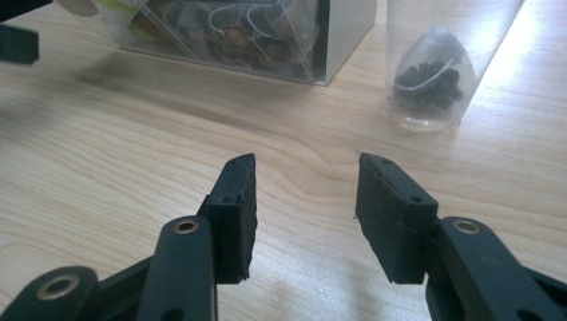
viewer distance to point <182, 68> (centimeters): 27.8
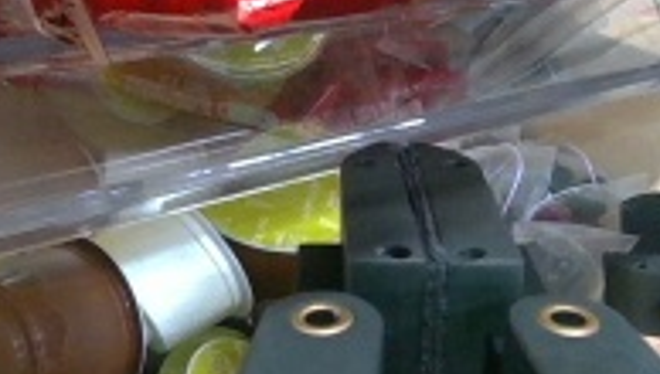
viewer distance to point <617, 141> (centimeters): 28.6
